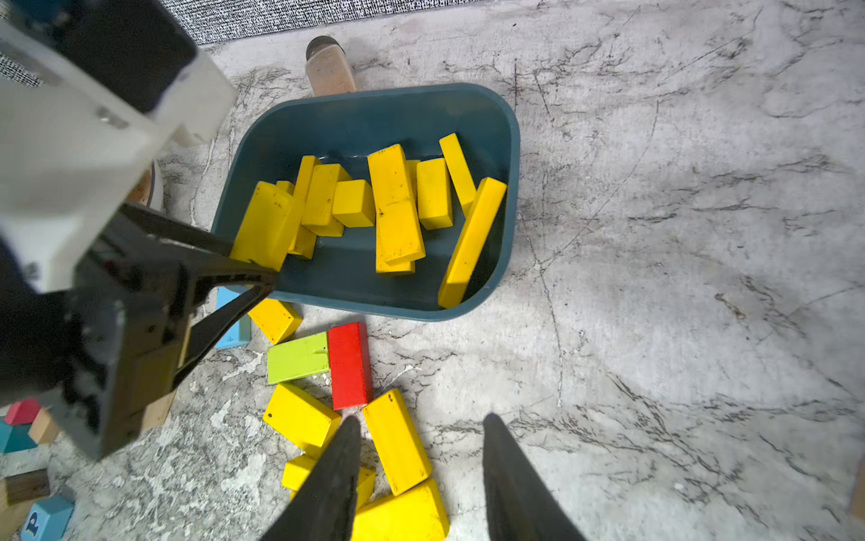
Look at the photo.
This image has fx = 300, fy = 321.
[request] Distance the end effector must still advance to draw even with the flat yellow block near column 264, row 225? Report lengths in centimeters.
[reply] 10.6
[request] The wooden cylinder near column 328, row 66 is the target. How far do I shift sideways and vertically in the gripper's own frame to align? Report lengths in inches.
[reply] left 3.8; up 4.6
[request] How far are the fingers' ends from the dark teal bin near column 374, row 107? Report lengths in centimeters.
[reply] 23.9
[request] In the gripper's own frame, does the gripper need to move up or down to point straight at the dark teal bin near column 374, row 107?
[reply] up
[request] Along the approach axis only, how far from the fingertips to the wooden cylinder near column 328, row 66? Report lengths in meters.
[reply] 0.293
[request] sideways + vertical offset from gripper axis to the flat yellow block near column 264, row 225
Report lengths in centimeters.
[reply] left 9.4; up 2.6
